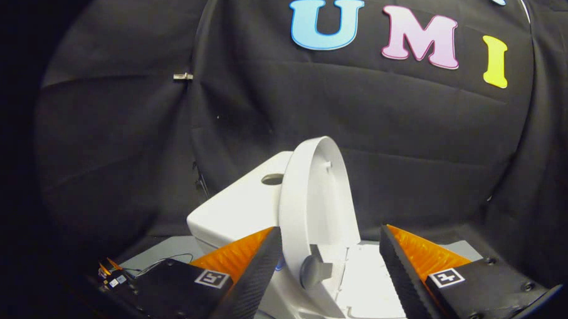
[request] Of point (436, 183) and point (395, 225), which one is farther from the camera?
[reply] point (395, 225)
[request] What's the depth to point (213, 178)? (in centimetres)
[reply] 120.9
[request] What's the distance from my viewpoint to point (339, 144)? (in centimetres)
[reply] 85.4
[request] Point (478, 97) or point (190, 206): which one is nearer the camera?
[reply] point (478, 97)
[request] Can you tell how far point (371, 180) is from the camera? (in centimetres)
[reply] 86.8
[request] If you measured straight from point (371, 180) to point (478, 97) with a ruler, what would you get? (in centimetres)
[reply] 67.3
